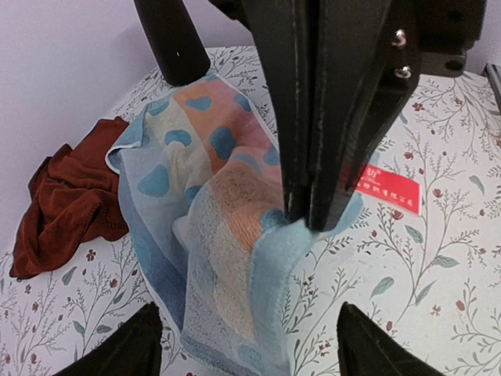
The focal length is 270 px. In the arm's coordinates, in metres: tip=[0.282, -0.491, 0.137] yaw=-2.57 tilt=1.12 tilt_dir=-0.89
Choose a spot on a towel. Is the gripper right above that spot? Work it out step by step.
Towel: at (73, 209)
Going straight down, the gripper lands at: (284, 342)
Gap right in the picture ≈ -0.233 m
Gap up in the picture ≈ 0.127 m
Picture right, in the arm's axes = (cos(yaw), sin(yaw)) = (cos(-2.57), sin(-2.57)) = (-0.841, -0.541)
Picture up, in the arm's axes = (-sin(yaw), cos(yaw)) = (0.541, -0.841)
Move = gap right × picture right + gap up × picture up = -0.233 × (-0.841, -0.541) + 0.127 × (0.541, -0.841) = (0.265, 0.019) m
New position = tip + move = (0.282, -0.491) + (0.265, 0.019) = (0.547, -0.472) m
Distance to move = √(0.265² + 0.019²) = 0.266 m
Lined up (within 0.02 m)? 0.266 ≥ 0.02, so no
